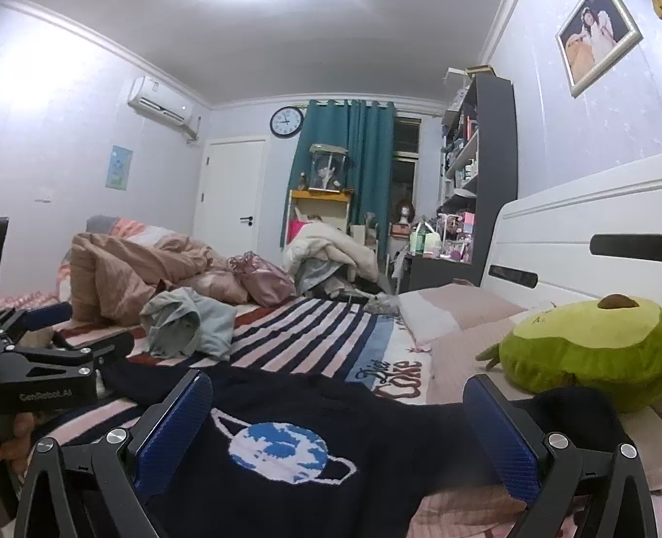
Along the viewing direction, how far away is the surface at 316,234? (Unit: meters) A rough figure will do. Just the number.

2.1

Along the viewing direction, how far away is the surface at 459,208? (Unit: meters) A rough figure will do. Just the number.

2.4

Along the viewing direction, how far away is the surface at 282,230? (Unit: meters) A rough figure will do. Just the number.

3.3

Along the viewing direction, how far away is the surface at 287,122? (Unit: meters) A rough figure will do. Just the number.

3.3

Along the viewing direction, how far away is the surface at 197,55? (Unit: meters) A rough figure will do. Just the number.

2.2

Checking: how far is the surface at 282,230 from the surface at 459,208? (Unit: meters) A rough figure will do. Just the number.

1.9

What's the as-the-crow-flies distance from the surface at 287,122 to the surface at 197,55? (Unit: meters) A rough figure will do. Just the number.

1.4

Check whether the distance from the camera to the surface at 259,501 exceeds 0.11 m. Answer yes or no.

Yes

